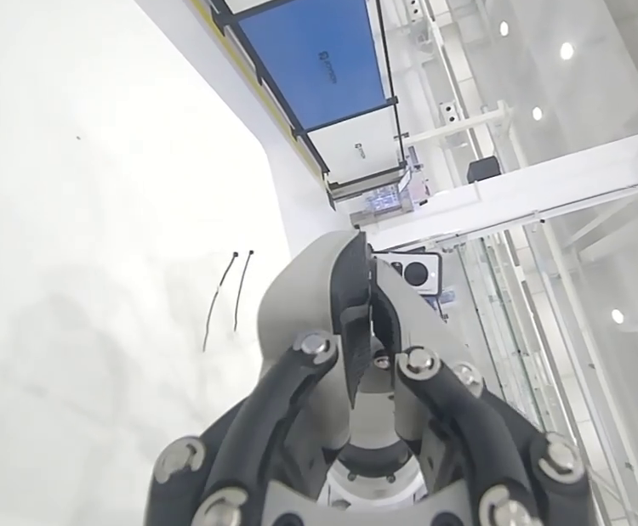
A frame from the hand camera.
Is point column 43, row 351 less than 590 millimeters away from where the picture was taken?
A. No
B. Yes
B. Yes
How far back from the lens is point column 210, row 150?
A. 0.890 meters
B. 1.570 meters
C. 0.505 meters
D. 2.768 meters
C. 0.505 meters
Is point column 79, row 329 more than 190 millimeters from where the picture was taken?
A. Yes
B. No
A. Yes
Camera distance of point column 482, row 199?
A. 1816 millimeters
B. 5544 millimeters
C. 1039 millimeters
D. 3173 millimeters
D. 3173 millimeters
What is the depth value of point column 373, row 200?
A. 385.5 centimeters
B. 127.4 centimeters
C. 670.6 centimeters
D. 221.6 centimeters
A. 385.5 centimeters
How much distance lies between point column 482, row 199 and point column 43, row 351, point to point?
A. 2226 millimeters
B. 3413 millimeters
B. 3413 millimeters
